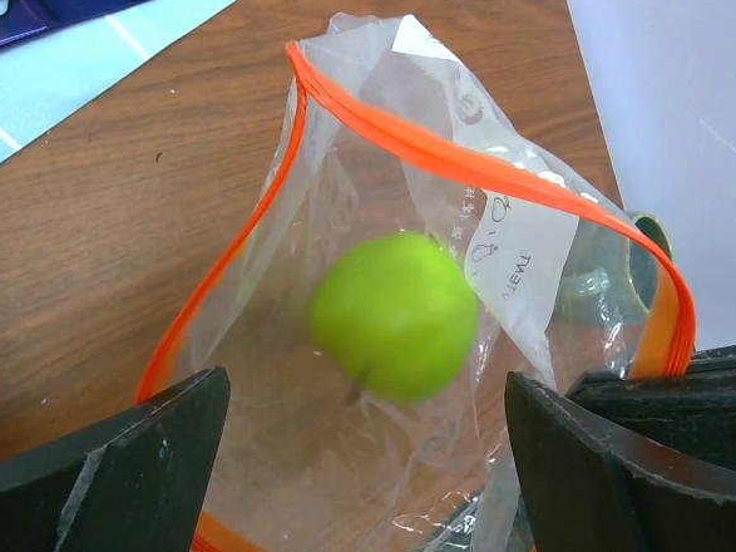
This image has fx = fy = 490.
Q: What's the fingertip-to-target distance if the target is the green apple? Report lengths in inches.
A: The gap is 5.7 inches.
